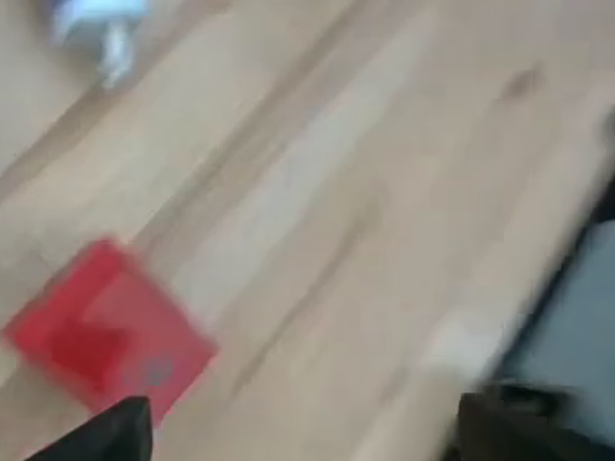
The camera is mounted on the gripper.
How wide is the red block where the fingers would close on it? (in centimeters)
That'd be about 5.5 centimetres.
